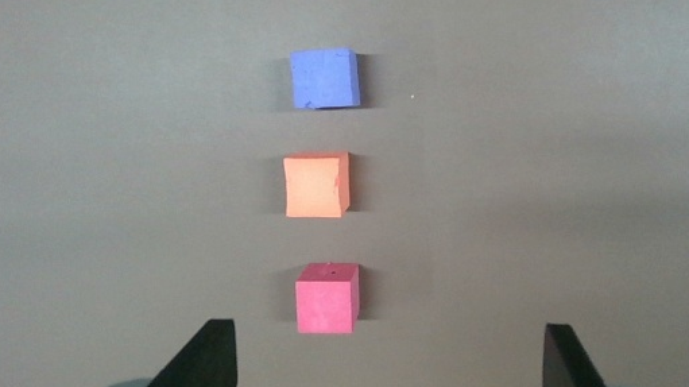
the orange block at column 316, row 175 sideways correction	left by 10 cm
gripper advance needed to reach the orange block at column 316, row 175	39 cm
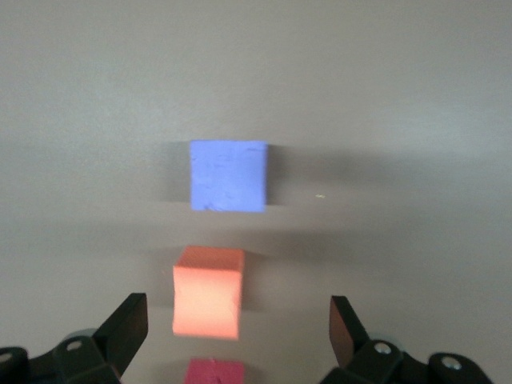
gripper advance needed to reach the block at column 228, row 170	9 cm
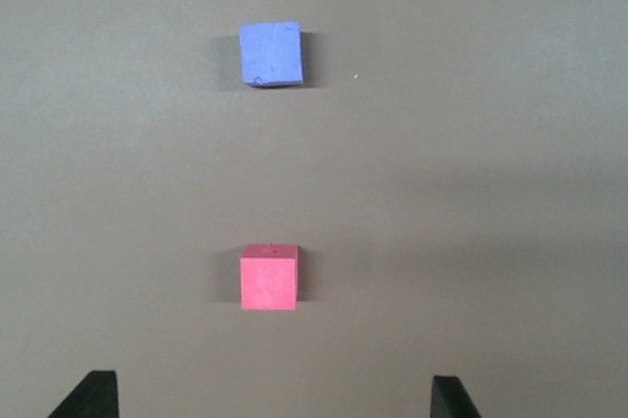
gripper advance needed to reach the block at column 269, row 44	39 cm
